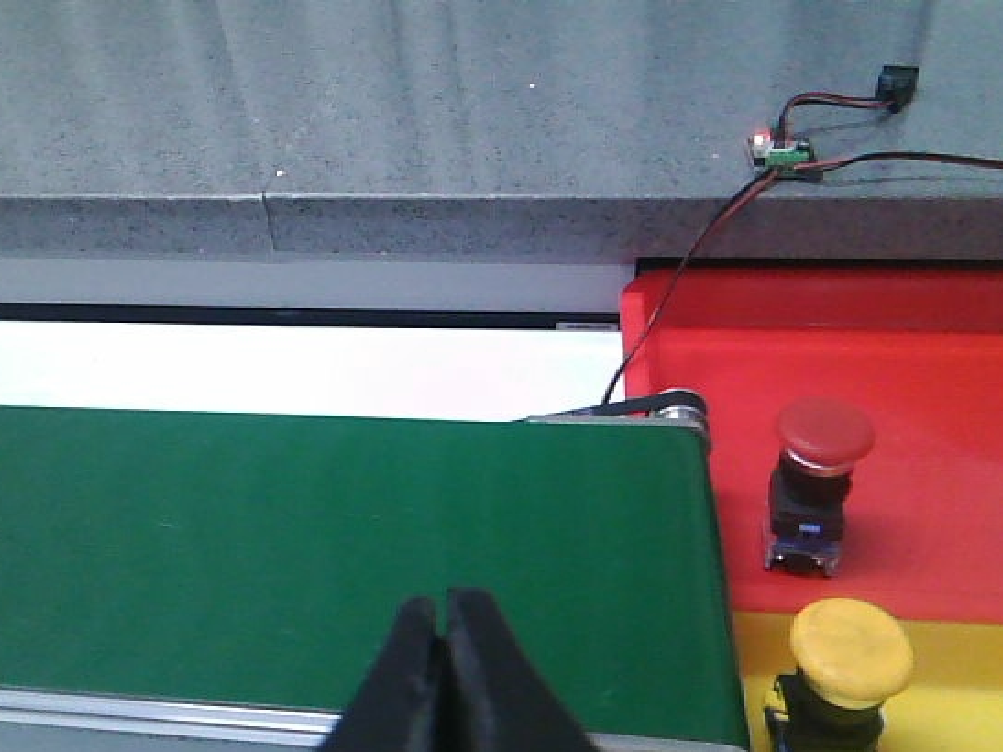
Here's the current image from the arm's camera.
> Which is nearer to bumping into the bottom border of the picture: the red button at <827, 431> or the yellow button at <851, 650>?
The yellow button
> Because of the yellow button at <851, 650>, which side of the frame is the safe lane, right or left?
Left
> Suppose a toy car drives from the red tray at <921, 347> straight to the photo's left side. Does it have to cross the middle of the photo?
Yes
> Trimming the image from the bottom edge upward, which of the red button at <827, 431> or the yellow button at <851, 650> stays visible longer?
The red button
